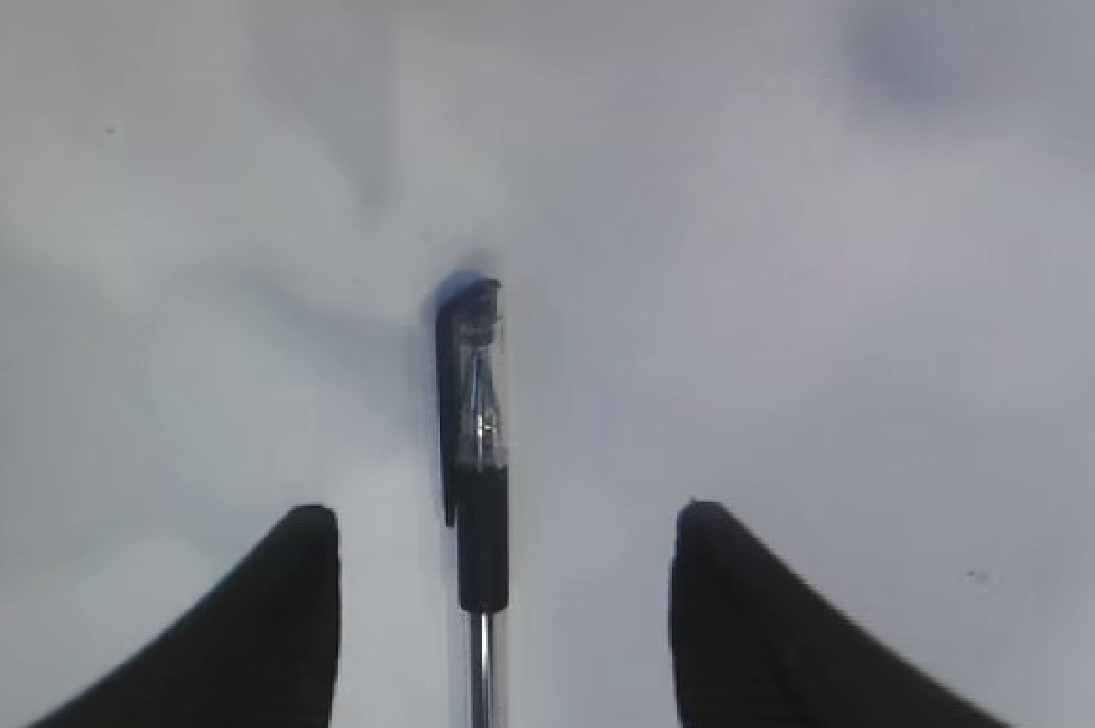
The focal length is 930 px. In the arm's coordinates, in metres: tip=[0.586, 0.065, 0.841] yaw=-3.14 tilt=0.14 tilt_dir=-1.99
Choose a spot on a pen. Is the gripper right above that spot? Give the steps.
Pen: pixel (469, 319)
Going straight down, the gripper lands at: (483, 416)
Offset right in the image: about -0.003 m
Offset up in the image: about 0.018 m
Image right, in the arm's axes = (cos(yaw), sin(yaw)) = (cos(-3.14), sin(-3.14)) = (-1.000, -0.002)
Image up, in the arm's axes = (-sin(yaw), cos(yaw)) = (0.002, -1.000)
Move = offset right * image right + offset up * image up = -0.003 * (-1.000, -0.002) + 0.018 * (0.002, -1.000) = (0.003, -0.018) m
New position = tip + move = (0.586, 0.065) + (0.003, -0.018) = (0.589, 0.047) m
Distance to move = sqrt(0.003^2 + (-0.018)^2) = 0.018 m
Lined up (within 0.02 m)? 0.018 < 0.02, so yes
